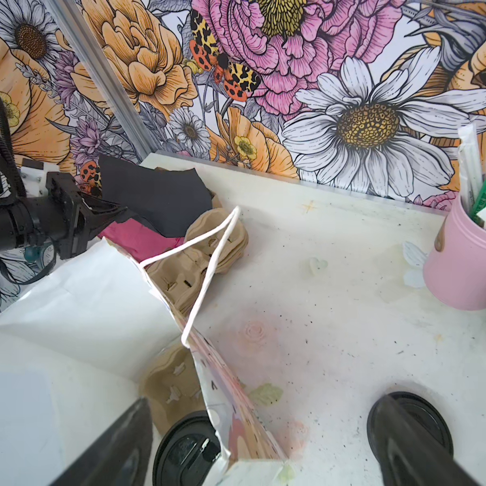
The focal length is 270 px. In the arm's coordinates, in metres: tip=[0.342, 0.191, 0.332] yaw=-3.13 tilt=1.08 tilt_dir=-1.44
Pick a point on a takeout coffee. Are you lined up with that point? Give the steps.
Takeout coffee: pixel (186, 452)
Spot straight below the gripper: (311, 445)
Error right in the image ≈ -0.107 m
Error up in the image ≈ -0.009 m
Image right, in the arm's axes = (cos(yaw), sin(yaw)) = (cos(-3.13), sin(-3.13)) = (-1.000, -0.012)
Image up, in the arm's axes = (-sin(yaw), cos(yaw)) = (0.012, -1.000)
Move = error right × image right + error up × image up = -0.107 × (-1.000, -0.012) + (-0.009) × (0.012, -1.000) = (0.107, 0.010) m
Target = tip + move = (0.342, 0.191) + (0.107, 0.010) = (0.449, 0.201) m
Length of the move = √(0.107² + 0.010²) = 0.107 m
Lined up (within 0.02 m)? 0.107 ≥ 0.02, so no
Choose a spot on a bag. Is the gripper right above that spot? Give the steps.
Bag: pixel (83, 310)
Spot straight below the gripper: (311, 445)
Error right in the image ≈ -0.202 m
Error up in the image ≈ 0.100 m
Image right, in the arm's axes = (cos(yaw), sin(yaw)) = (cos(-3.13), sin(-3.13)) = (-1.000, -0.012)
Image up, in the arm's axes = (-sin(yaw), cos(yaw)) = (0.012, -1.000)
Move = error right × image right + error up × image up = -0.202 × (-1.000, -0.012) + 0.100 × (0.012, -1.000) = (0.203, -0.098) m
Target = tip + move = (0.342, 0.191) + (0.203, -0.098) = (0.545, 0.093) m
Length of the move = √(0.203² + (-0.098)²) = 0.225 m
Lined up (within 0.02 m)? 0.225 ≥ 0.02, so no
